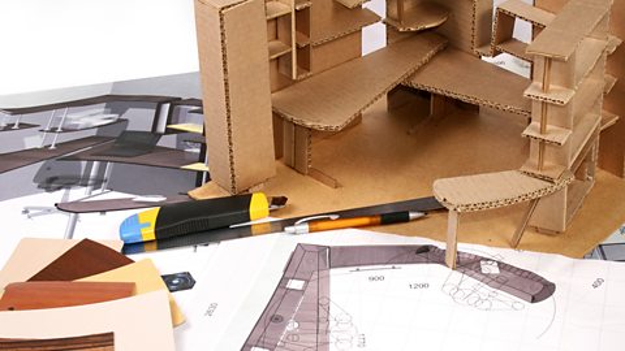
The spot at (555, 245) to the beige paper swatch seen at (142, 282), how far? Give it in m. 0.38 m
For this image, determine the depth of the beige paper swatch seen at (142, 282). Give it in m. 1.59 m
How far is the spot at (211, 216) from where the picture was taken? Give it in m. 1.67 m
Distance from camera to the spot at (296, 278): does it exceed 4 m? no
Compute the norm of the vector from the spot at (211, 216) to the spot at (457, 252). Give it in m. 0.23 m
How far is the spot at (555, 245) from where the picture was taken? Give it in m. 1.64 m
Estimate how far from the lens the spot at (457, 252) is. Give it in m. 1.62 m
